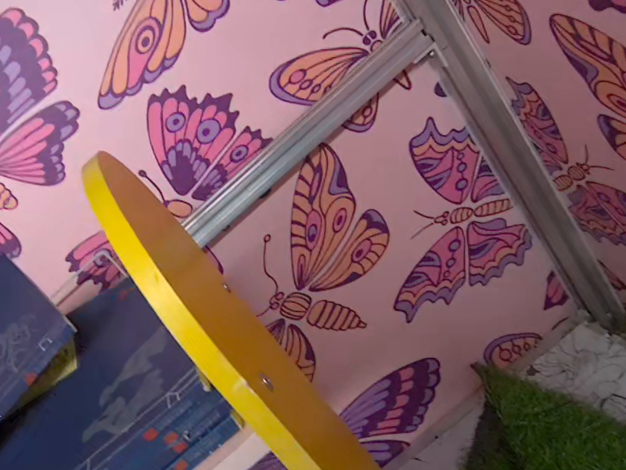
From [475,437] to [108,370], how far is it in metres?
0.532

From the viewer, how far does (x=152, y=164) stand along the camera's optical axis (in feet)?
1.876

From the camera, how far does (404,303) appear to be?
71.1cm

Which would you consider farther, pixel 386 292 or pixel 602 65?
pixel 386 292

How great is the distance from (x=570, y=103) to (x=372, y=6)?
209mm

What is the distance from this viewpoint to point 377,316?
0.705m

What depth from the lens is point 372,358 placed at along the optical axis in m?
0.718

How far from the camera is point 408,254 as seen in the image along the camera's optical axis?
0.694m

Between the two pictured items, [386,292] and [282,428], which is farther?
[386,292]

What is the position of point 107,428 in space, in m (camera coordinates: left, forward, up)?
(0.097, 0.236, -0.085)

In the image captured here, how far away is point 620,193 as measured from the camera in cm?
60.1

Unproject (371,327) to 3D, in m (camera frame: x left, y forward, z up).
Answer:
(-0.065, 0.706, -0.108)

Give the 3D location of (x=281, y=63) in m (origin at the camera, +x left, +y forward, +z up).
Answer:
(0.039, 0.584, 0.176)

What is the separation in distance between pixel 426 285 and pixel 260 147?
27.1 centimetres

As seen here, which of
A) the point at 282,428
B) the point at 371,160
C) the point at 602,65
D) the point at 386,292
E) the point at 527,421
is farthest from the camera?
the point at 386,292

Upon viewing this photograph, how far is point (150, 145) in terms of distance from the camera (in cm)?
56.5

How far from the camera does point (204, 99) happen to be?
0.570m

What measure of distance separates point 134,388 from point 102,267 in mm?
374

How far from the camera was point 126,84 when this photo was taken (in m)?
0.542

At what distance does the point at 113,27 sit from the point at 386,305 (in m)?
0.449

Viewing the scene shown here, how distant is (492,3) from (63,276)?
515 millimetres

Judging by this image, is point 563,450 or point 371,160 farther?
point 371,160

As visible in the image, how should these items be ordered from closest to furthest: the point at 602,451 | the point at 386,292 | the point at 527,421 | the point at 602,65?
the point at 602,65, the point at 602,451, the point at 527,421, the point at 386,292
